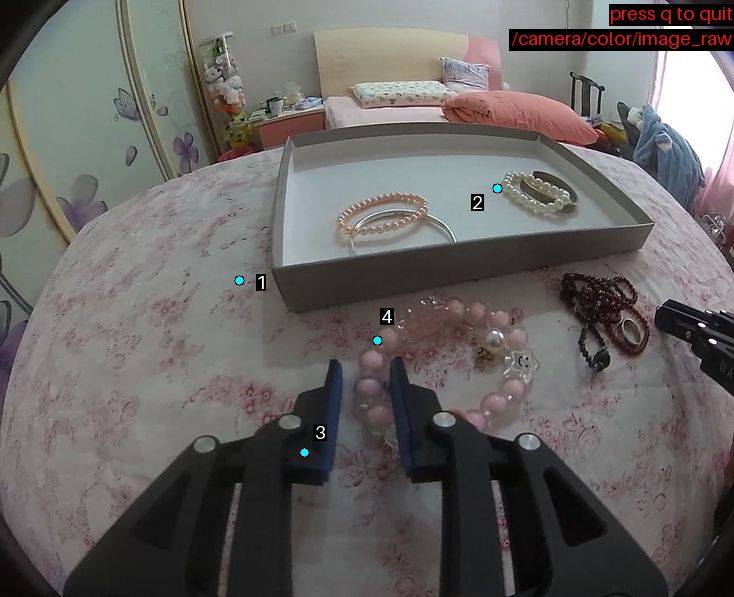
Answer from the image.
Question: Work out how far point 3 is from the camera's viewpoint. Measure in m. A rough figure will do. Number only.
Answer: 0.07

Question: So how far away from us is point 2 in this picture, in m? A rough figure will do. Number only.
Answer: 0.23

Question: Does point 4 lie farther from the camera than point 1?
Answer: no

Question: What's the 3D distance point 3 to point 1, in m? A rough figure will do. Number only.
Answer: 0.14

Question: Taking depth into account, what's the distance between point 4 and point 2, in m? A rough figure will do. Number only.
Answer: 0.19

